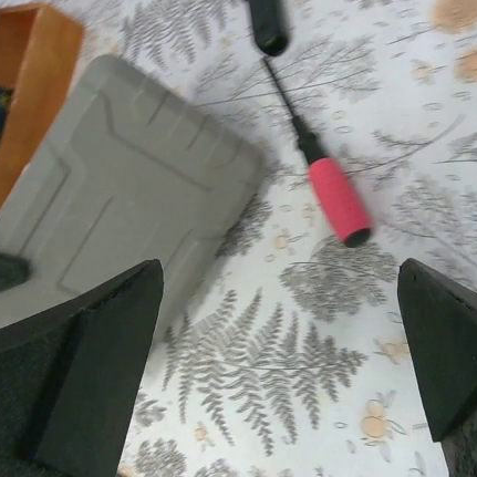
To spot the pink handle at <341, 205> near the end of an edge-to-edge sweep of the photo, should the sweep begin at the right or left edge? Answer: left
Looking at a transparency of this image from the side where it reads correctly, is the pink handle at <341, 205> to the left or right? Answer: right
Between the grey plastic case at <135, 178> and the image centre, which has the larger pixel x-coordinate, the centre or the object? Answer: the centre
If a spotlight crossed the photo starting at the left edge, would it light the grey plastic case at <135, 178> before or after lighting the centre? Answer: before
